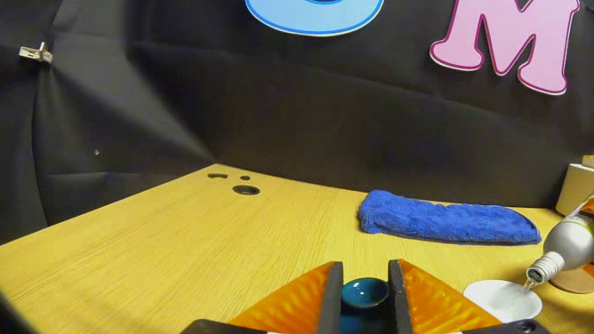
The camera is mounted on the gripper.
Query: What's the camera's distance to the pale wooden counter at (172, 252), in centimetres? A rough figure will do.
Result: 30 cm
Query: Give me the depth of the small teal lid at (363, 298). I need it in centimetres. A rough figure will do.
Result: 12 cm
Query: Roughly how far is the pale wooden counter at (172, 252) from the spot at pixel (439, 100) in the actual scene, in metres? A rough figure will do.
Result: 0.58 m
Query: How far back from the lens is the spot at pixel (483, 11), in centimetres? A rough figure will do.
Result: 43 cm
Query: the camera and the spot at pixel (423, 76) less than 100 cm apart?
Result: Yes
